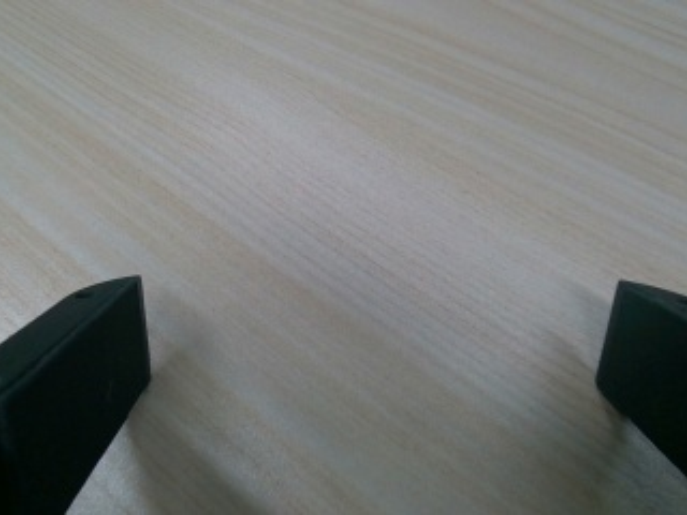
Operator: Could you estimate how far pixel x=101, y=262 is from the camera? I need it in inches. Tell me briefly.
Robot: Pixel x=101, y=262 sits 4.2 inches from the camera.
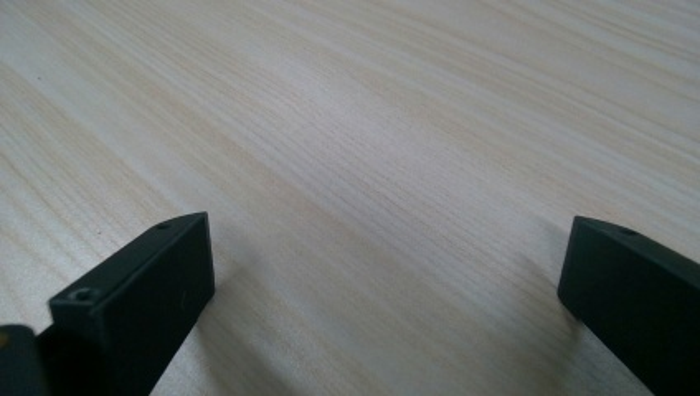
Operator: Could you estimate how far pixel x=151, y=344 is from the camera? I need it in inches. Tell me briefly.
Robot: Pixel x=151, y=344 sits 2.4 inches from the camera.
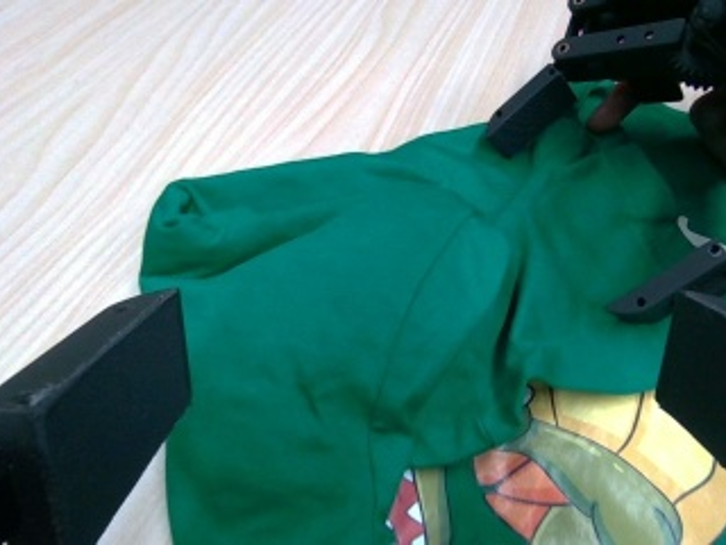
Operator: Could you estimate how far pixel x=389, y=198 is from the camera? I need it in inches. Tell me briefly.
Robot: Pixel x=389, y=198 sits 8.1 inches from the camera.
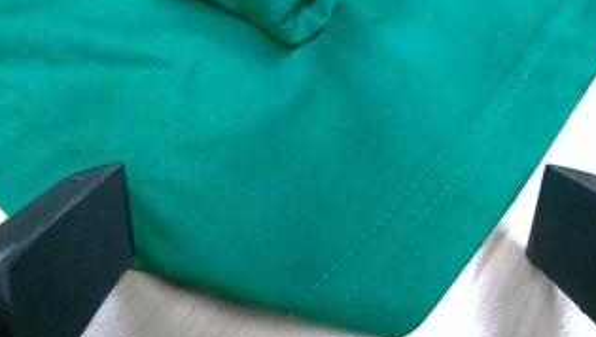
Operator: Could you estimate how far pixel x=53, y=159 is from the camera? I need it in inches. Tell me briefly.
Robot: Pixel x=53, y=159 sits 3.8 inches from the camera.
